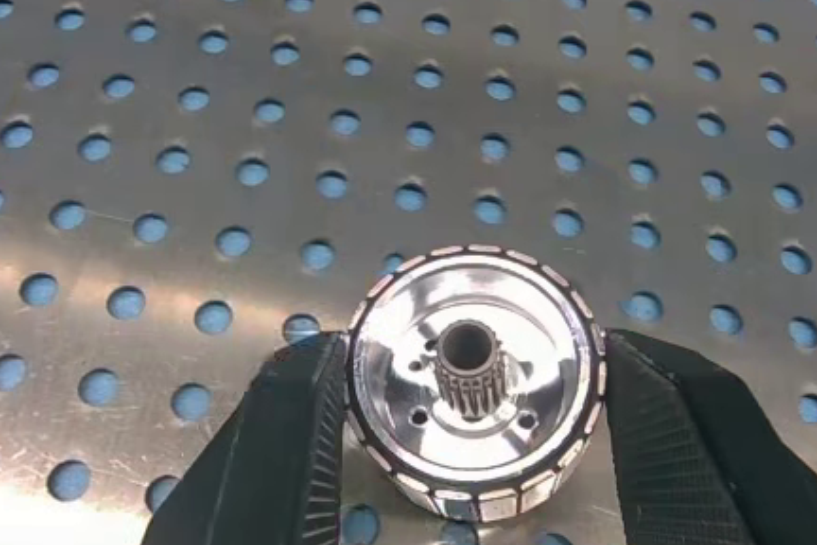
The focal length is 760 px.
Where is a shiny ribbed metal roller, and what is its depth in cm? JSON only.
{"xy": [477, 366], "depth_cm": 10.9}
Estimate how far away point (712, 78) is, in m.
0.21
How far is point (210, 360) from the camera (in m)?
0.16
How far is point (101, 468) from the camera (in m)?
0.15
